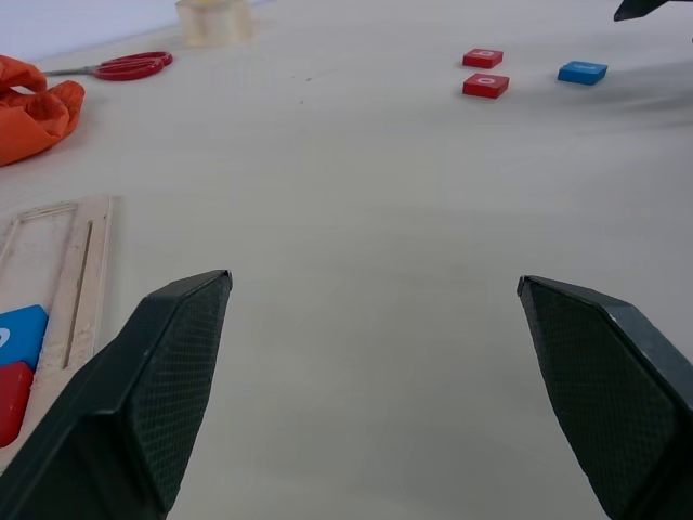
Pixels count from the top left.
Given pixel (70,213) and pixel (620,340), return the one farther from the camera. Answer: My answer is pixel (70,213).
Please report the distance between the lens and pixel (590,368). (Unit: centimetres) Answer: Pixel (590,368) sits about 7.3 centimeters away.
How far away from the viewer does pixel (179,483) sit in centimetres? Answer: That's 7.0 centimeters.
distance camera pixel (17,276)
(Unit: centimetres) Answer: About 22.6 centimeters.
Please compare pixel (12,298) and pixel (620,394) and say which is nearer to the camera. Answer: Going with pixel (620,394).
